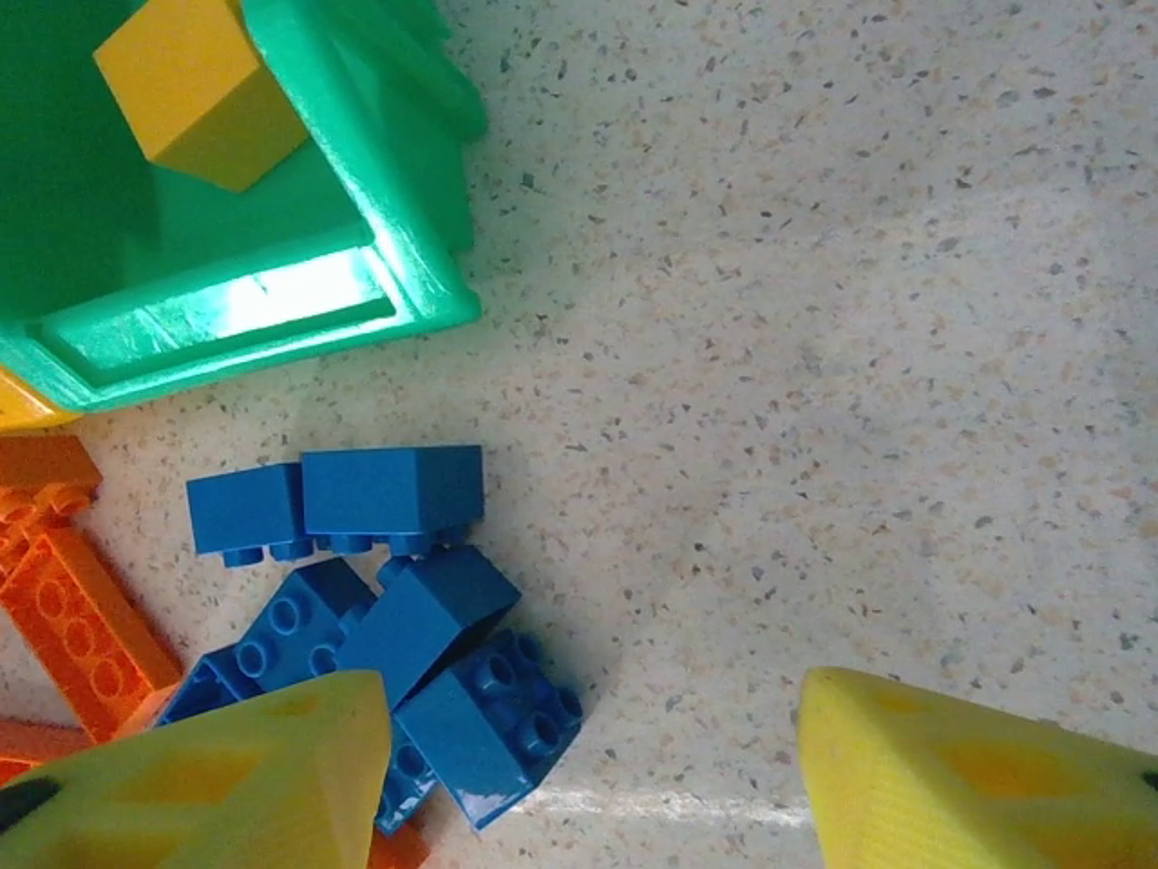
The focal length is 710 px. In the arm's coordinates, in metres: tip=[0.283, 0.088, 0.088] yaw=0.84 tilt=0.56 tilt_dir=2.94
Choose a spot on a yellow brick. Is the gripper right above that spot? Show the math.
Yellow brick: at (207, 113)
Where the gripper would land: (693, 593)
Gap right in the picture ≈ -0.107 m
Gap up in the picture ≈ 0.116 m
Picture right, in the arm's axes = (cos(yaw), sin(yaw)) = (cos(0.84), sin(0.84)) = (0.667, 0.745)
Picture up, in the arm's axes = (-sin(yaw), cos(yaw)) = (-0.745, 0.667)
Move = gap right * picture right + gap up * picture up = -0.107 * (0.667, 0.745) + 0.116 * (-0.745, 0.667) = (-0.158, -0.002) m
New position = tip + move = (0.283, 0.088) + (-0.158, -0.002) = (0.125, 0.086) m
Distance to move = sqrt((-0.158)^2 + (-0.002)^2) = 0.158 m
Lined up (within 0.02 m)? 0.158 >= 0.02, so no
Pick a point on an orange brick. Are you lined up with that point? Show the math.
Orange brick: at (94, 643)
Where the gripper would land: (693, 593)
Gap right in the picture ≈ -0.179 m
Gap up in the picture ≈ -0.021 m
Picture right, in the arm's axes = (cos(yaw), sin(yaw)) = (cos(0.84), sin(0.84)) = (0.667, 0.745)
Picture up, in the arm's axes = (-sin(yaw), cos(yaw)) = (-0.745, 0.667)
Move = gap right * picture right + gap up * picture up = -0.179 * (0.667, 0.745) + (-0.021) * (-0.745, 0.667) = (-0.104, -0.147) m
New position = tip + move = (0.283, 0.088) + (-0.104, -0.147) = (0.179, -0.059) m
Distance to move = sqrt((-0.104)^2 + (-0.147)^2) = 0.180 m
Lined up (within 0.02 m)? 0.180 >= 0.02, so no
